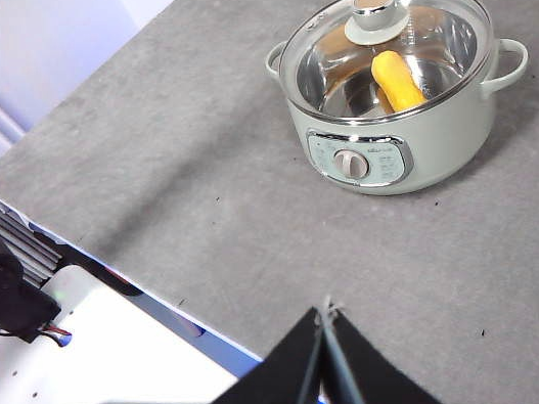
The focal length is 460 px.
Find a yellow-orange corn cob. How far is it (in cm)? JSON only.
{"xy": [397, 80], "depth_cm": 54.3}
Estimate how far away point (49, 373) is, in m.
0.532
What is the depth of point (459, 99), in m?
0.456
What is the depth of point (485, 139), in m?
0.571
